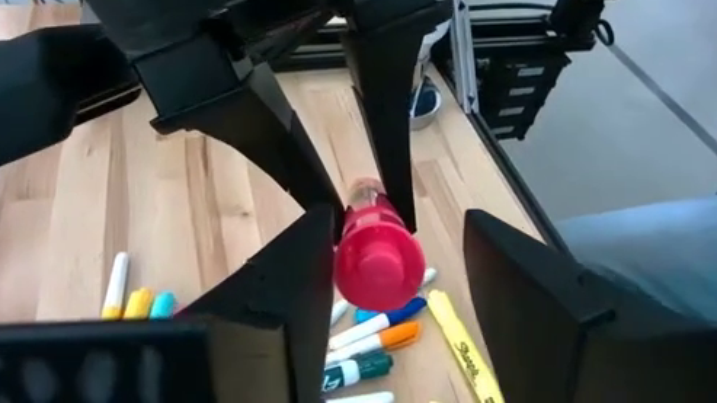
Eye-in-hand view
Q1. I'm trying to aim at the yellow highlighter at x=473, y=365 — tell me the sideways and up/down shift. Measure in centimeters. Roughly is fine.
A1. 7 to the right, 23 down

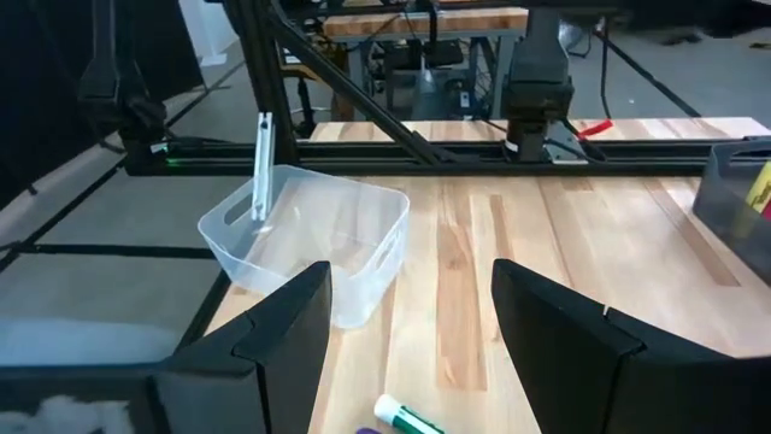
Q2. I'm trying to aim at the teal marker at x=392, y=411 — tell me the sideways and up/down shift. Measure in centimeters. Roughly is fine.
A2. 0 to the left, 19 down

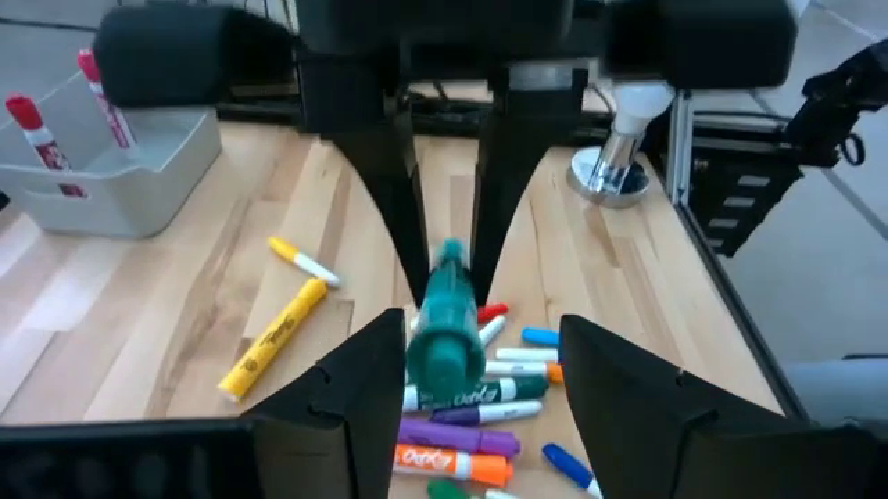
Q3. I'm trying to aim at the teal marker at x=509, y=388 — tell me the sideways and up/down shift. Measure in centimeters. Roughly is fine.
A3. 4 to the right, 16 down

